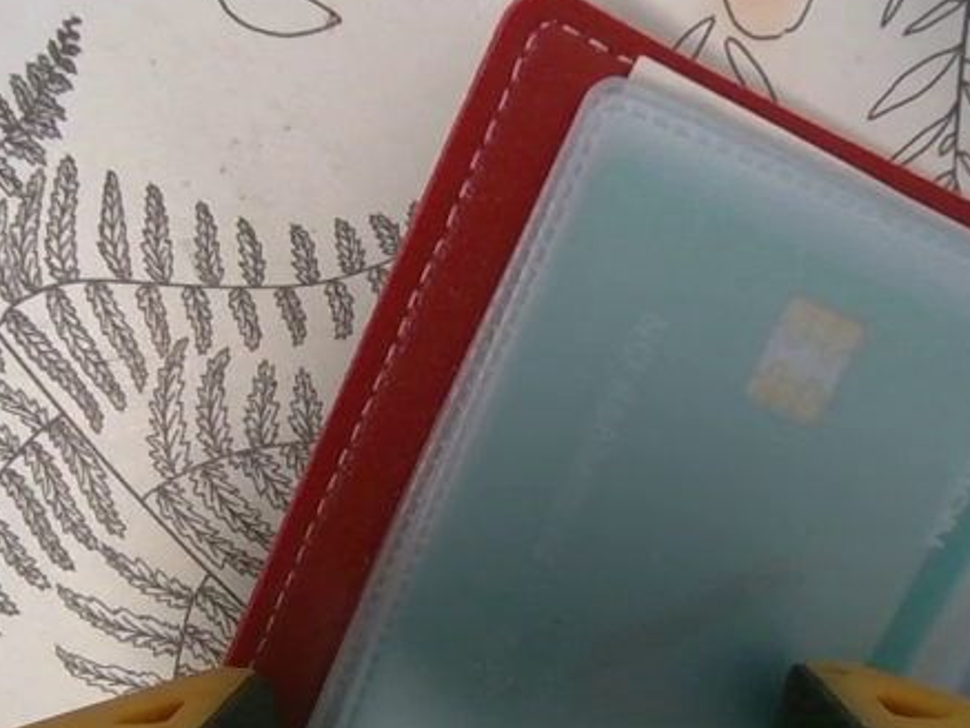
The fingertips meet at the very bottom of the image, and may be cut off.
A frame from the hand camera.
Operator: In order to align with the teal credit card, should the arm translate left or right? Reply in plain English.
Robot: Horizontally, the teal credit card is offset from the gripper to the right.
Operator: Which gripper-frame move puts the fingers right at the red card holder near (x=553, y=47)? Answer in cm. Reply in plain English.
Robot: For the jaws to reach the red card holder, they need to travel 0.2 centimetres to the right, 6.4 centimetres up and 2.1 centimetres forward.
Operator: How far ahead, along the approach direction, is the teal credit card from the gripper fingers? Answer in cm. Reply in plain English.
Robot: To be level with the teal credit card, the gripper must still advance 0.9 centimetres.
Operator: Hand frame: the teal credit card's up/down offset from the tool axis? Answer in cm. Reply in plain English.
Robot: The up/down offset of the teal credit card from the tool axis, in the tool frame, is 3.2 centimetres up.
